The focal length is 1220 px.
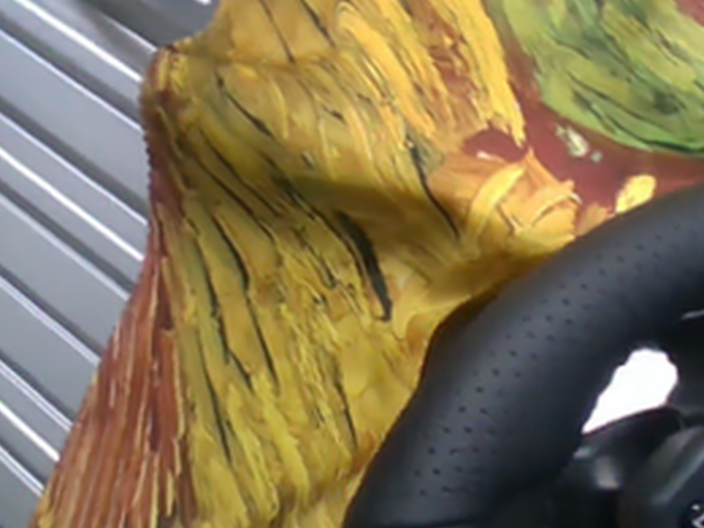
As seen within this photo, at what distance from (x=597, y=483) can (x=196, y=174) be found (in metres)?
0.33

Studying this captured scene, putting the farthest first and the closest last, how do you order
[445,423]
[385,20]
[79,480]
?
[79,480], [385,20], [445,423]

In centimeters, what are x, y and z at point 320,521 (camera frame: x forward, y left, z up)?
(57.7, 1.5, -12.2)

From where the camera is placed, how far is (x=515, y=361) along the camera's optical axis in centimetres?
27.6

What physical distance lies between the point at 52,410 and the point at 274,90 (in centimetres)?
25.0

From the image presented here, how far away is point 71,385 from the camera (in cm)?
69.9

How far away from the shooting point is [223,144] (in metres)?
0.59

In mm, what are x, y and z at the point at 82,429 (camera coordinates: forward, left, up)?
(685, 150, -92)

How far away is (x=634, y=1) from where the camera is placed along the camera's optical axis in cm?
52.5

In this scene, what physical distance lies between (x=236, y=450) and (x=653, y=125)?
0.26m

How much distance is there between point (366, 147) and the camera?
550 mm

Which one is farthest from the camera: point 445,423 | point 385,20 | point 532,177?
point 385,20

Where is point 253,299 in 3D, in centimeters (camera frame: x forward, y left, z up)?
(62.4, 5.0, -1.8)

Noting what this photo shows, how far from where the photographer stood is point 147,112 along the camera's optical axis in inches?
23.63

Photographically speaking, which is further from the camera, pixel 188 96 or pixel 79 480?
pixel 79 480

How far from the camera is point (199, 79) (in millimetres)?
583

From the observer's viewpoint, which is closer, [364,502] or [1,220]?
[364,502]

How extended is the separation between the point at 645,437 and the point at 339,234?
28.3 centimetres

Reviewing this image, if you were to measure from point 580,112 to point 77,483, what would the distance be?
34.7cm

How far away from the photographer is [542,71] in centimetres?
55.0

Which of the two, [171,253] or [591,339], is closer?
[591,339]

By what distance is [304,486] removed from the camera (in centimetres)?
59.7

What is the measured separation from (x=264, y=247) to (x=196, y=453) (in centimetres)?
11.4
